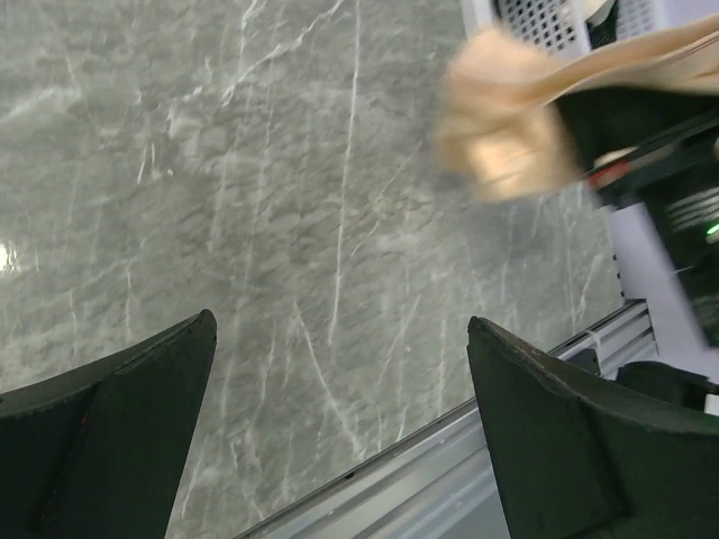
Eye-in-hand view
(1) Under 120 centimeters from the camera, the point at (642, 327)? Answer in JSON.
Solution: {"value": true}
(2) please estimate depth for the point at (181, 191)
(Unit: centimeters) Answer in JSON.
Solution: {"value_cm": 30.4}
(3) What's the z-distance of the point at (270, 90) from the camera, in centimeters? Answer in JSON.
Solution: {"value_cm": 35.0}
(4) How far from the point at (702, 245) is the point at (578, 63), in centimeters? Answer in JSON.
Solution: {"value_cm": 12.6}
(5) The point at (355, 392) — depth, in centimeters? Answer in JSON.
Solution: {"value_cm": 36.8}
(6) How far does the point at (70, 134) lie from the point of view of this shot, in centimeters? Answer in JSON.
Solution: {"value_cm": 26.8}
